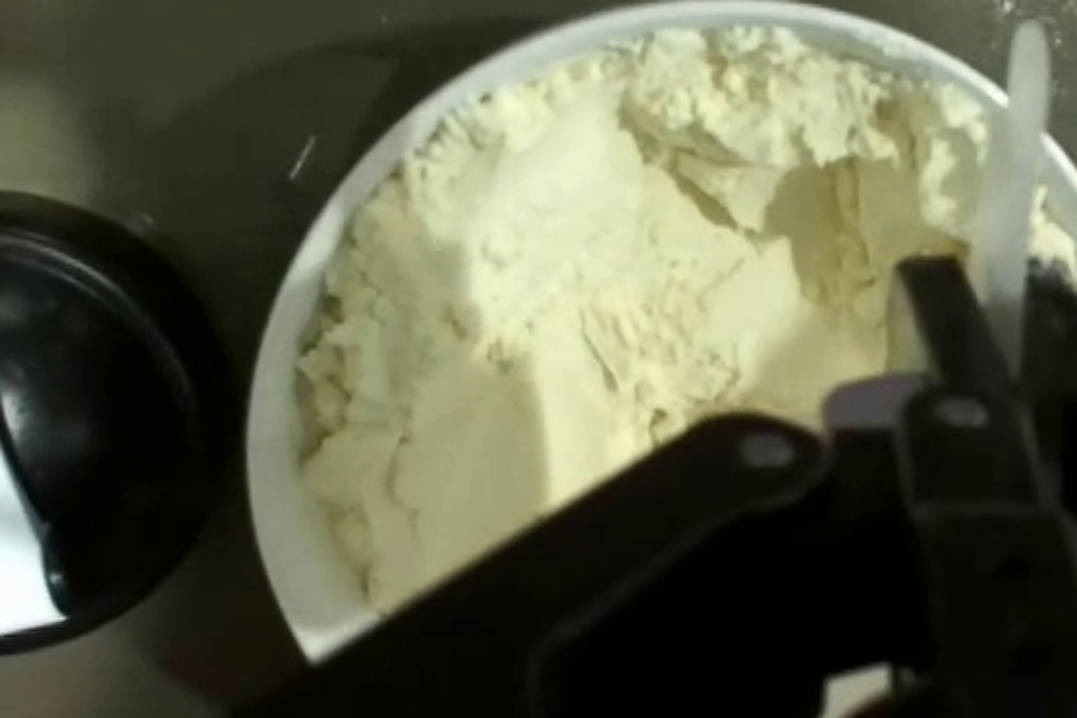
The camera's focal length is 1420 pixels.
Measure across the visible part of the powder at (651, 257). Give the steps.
Real span ≈ 12.9 cm
Edge pixels: (305, 407), (984, 115)
Apparent span = √((984 − 305)² + (407 − 115)²) = 739 px
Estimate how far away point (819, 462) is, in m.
0.123
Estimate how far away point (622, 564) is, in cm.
10.5
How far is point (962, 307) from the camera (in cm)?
15.2
